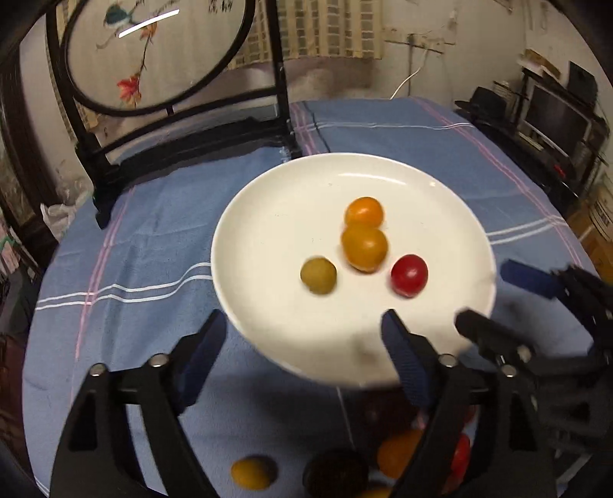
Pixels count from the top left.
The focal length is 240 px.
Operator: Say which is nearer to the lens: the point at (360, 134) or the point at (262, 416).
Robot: point at (262, 416)
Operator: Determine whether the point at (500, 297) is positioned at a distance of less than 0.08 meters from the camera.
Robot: No
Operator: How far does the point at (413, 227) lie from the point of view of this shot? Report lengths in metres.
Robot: 0.224
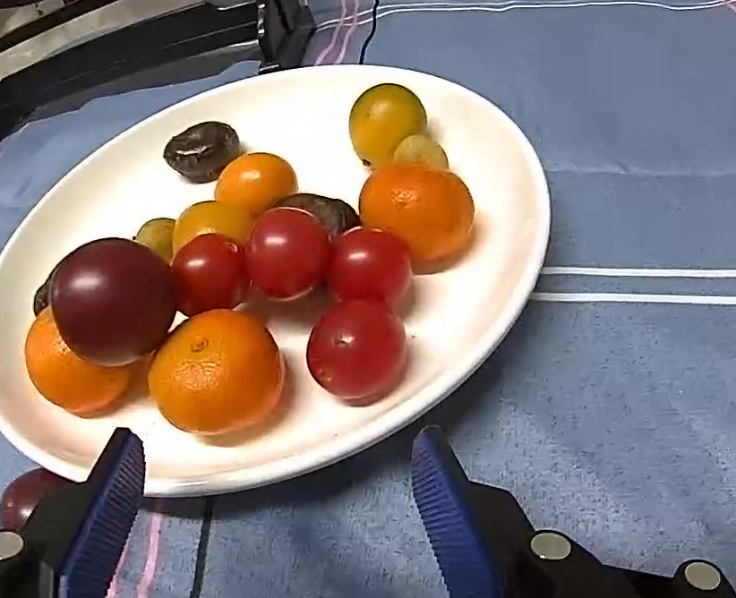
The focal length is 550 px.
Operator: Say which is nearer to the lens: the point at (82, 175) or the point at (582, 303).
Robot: point at (582, 303)
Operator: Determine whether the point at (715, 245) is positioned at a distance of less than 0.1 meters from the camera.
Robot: No
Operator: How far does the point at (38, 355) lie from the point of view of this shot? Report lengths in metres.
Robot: 0.170
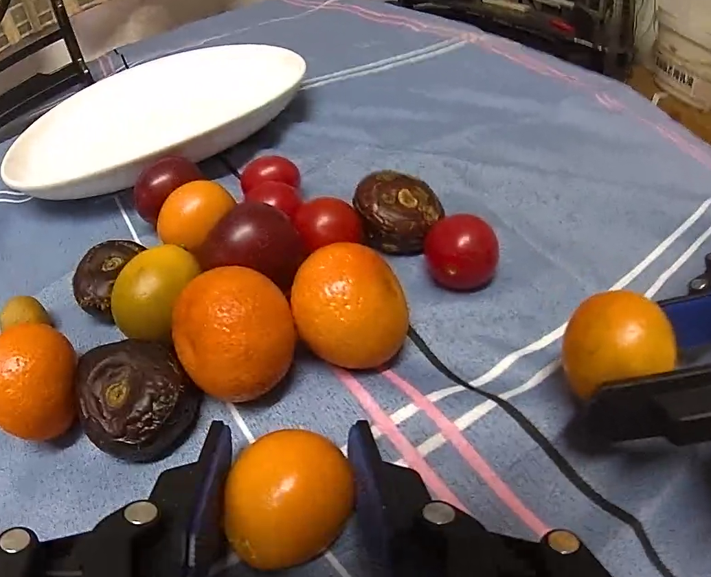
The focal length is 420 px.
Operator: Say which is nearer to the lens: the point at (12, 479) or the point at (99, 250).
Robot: point at (12, 479)
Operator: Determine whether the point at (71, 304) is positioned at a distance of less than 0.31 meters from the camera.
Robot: Yes
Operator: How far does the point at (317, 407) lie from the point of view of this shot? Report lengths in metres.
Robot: 0.135
